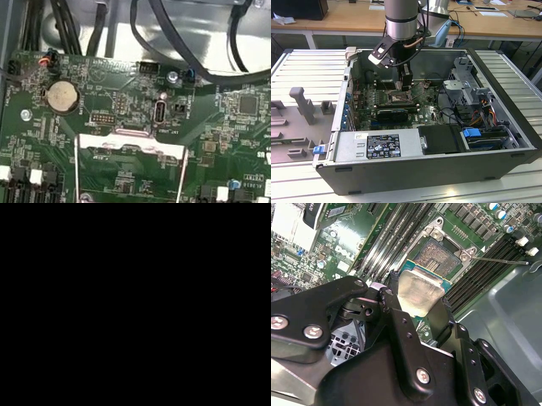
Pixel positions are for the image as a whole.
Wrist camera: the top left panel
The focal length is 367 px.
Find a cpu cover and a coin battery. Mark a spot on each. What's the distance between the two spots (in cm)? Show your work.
Cpu cover: pixel (131, 139), depth: about 24.0 cm
Coin battery: pixel (61, 97), depth: about 23.8 cm
Difference across the image: about 5.3 cm
Depth difference = 24.0 - 23.8 = 0.2 cm
Distance = sqrt(difference across the image^2 + depth difference^2) = sqrt(5.3^2 + 0.2^2) = 5.3 cm
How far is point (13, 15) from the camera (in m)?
0.248
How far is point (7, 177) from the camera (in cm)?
22.4
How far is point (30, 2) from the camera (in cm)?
26.4
